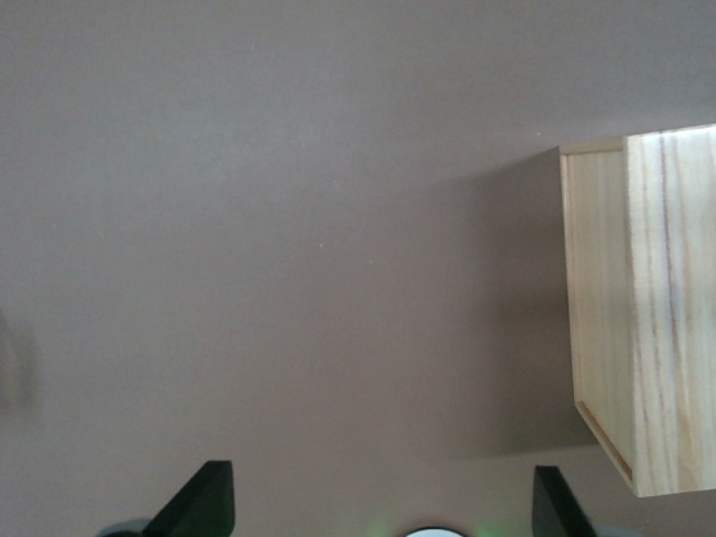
The gap from the gripper tips to the wooden box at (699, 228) is around three hundred eighty-seven millimetres.
